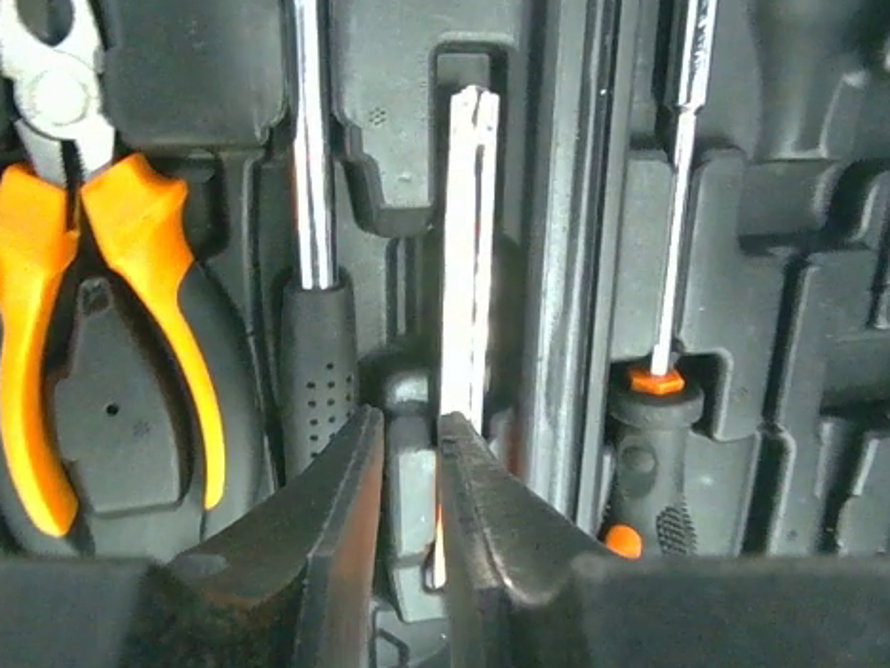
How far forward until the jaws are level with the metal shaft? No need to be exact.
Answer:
4 cm
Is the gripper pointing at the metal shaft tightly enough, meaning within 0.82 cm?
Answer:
No
